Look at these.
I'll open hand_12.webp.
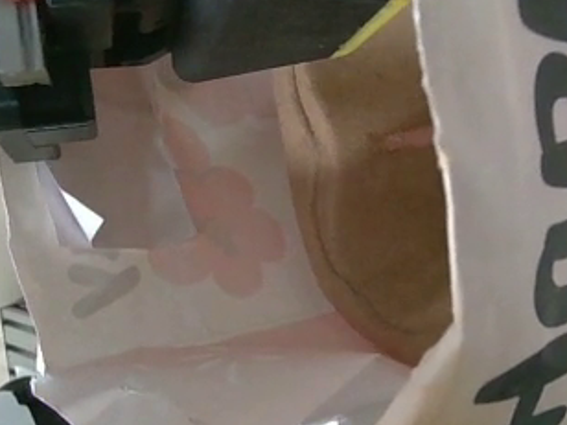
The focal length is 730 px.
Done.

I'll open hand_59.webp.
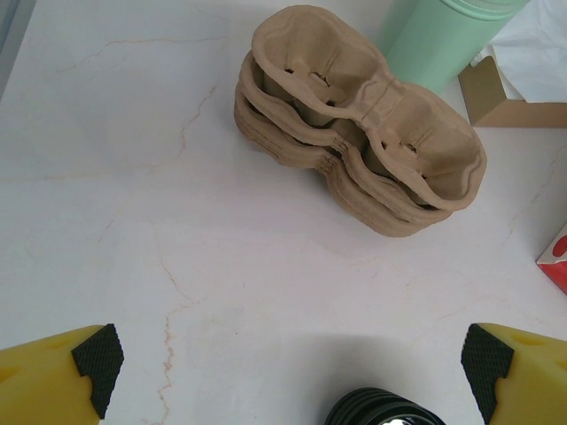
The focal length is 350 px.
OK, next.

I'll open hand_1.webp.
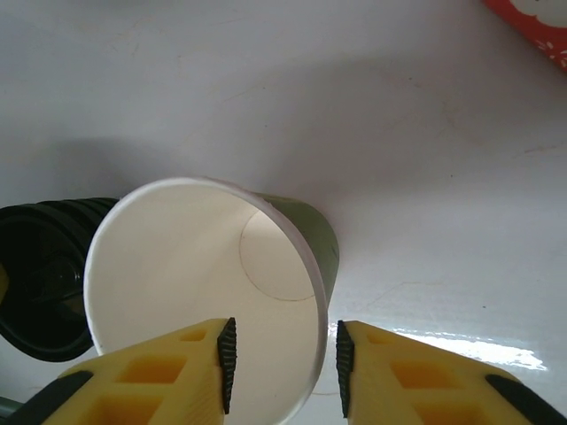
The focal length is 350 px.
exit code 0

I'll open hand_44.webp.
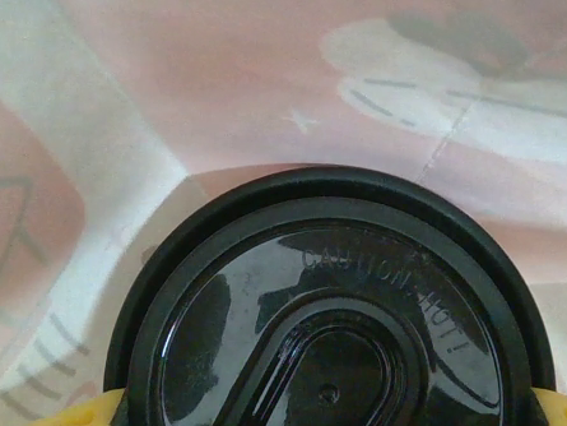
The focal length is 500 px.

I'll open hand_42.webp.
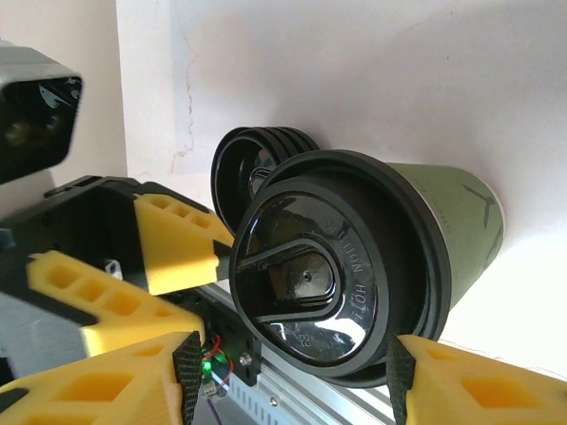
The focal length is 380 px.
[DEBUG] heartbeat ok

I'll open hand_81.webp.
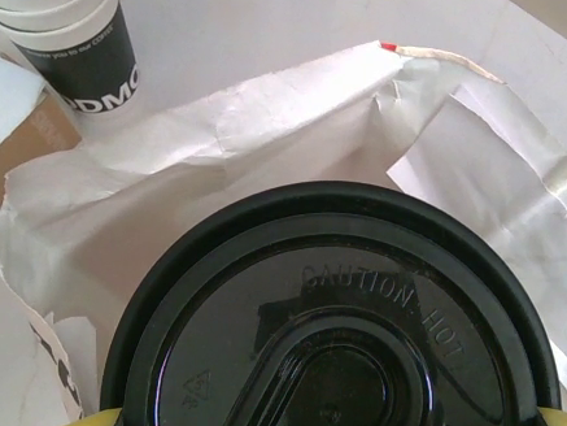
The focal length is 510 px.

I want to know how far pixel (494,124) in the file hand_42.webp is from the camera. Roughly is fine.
The camera's distance to pixel (494,124) in the file hand_42.webp comes out to 19 cm.

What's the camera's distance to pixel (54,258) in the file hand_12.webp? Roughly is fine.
Seen from the camera, pixel (54,258) in the file hand_12.webp lies at a depth of 17 cm.

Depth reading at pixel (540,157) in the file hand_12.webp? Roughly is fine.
Pixel (540,157) in the file hand_12.webp is at a depth of 7 cm.

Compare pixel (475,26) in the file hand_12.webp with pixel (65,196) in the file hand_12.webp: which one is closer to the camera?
Checking pixel (475,26) in the file hand_12.webp against pixel (65,196) in the file hand_12.webp, the one with less depth is pixel (475,26) in the file hand_12.webp.

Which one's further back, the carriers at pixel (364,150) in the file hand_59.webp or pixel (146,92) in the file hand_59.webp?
Of the pair the carriers at pixel (364,150) in the file hand_59.webp and pixel (146,92) in the file hand_59.webp, the one farther out is pixel (146,92) in the file hand_59.webp.

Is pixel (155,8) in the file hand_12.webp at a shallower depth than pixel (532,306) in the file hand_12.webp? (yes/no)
No.

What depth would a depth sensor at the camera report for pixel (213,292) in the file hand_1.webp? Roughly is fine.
The camera sees pixel (213,292) in the file hand_1.webp at a depth of 19 cm.

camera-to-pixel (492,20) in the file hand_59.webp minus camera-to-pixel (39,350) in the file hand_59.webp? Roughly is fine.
The depth gap between pixel (39,350) in the file hand_59.webp and the farther pixel (492,20) in the file hand_59.webp is 22 cm.

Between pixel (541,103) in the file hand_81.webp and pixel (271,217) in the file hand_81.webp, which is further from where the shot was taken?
Between pixel (271,217) in the file hand_81.webp and pixel (541,103) in the file hand_81.webp, the one lying at greater depth is pixel (541,103) in the file hand_81.webp.

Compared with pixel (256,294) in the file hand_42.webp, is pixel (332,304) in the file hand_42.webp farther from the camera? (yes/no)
No.

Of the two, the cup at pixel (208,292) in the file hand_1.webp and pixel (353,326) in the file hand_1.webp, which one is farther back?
Seen from the camera, of the cup at pixel (208,292) in the file hand_1.webp and pixel (353,326) in the file hand_1.webp the further one is the cup at pixel (208,292) in the file hand_1.webp.

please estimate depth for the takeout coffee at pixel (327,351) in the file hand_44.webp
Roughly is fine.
Along the camera's viewing axis, the takeout coffee at pixel (327,351) in the file hand_44.webp is 9 cm out.

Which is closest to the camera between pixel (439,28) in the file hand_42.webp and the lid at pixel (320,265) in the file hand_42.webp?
From the camera's viewpoint, the closer of pixel (439,28) in the file hand_42.webp and the lid at pixel (320,265) in the file hand_42.webp is the lid at pixel (320,265) in the file hand_42.webp.

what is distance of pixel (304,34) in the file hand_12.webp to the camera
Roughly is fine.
The z-distance from the camera to pixel (304,34) in the file hand_12.webp is 14 cm.

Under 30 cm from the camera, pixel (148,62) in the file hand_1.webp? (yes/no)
Yes.

